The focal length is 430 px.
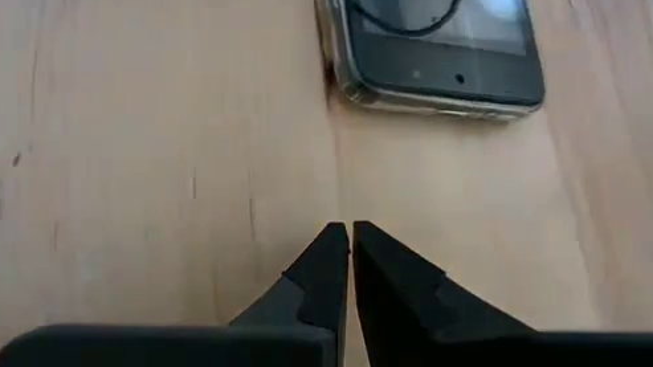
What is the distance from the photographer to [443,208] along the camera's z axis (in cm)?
13.8

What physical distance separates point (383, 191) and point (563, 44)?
0.415 feet

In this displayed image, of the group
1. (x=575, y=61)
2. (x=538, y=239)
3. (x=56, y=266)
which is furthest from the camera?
(x=575, y=61)

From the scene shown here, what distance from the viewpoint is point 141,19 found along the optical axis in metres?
0.115

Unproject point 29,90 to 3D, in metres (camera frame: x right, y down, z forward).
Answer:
(-0.073, -0.023, 0.099)

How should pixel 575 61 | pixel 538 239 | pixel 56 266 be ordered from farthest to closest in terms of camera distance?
1. pixel 575 61
2. pixel 538 239
3. pixel 56 266

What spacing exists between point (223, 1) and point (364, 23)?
0.149 ft

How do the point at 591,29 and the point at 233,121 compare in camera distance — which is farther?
the point at 591,29

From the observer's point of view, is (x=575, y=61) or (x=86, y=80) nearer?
(x=86, y=80)

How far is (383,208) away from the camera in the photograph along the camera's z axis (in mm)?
130

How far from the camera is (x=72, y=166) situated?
0.324 feet

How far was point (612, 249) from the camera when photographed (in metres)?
0.170

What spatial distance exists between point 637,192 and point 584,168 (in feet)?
0.099

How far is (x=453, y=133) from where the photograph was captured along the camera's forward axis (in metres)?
0.149

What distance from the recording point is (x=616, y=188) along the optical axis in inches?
7.13

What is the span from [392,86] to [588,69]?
0.118m

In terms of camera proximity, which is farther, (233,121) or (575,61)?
(575,61)

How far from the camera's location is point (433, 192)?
0.454ft

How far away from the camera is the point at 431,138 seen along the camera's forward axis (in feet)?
0.475

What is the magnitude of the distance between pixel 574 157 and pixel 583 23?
0.248ft

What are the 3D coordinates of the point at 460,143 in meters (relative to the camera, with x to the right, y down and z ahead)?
(0.045, -0.014, 0.149)

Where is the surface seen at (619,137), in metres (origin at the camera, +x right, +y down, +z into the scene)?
(0.126, -0.020, 0.192)

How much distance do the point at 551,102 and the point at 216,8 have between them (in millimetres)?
138
